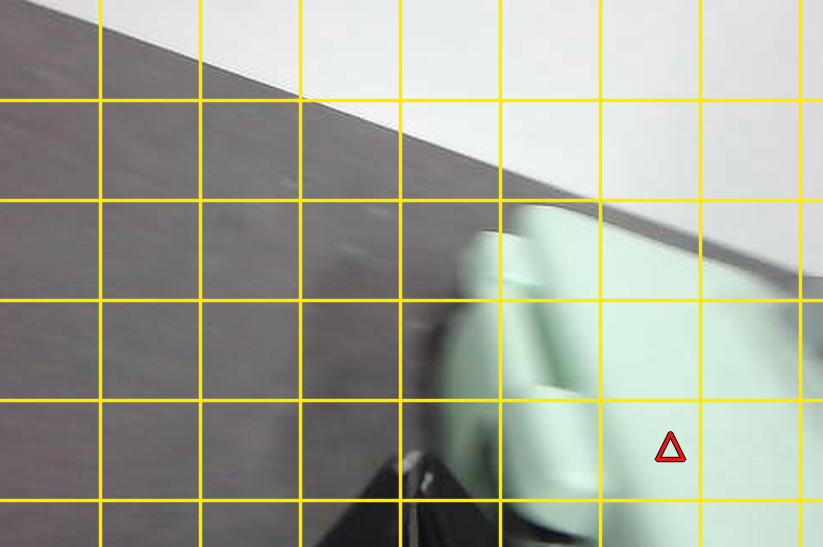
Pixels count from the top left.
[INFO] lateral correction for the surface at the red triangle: right
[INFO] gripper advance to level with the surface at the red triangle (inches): 4.5
